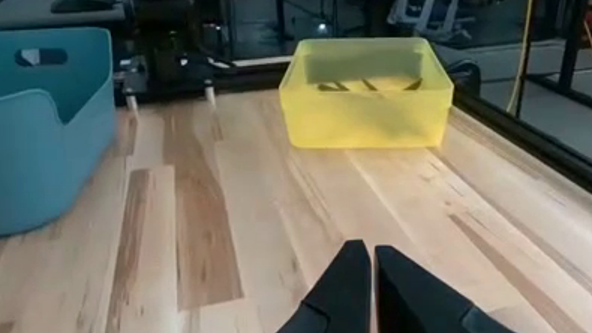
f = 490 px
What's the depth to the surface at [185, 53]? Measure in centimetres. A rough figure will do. 72 centimetres, roughly.
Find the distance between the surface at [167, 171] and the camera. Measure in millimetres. About 510 millimetres from the camera.
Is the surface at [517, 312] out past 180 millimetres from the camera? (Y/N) Y
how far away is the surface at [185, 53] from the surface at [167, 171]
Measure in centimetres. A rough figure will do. About 27 centimetres apart.
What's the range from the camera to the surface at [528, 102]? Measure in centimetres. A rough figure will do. 305 centimetres.
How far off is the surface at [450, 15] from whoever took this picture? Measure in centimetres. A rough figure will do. I'd say 338 centimetres.
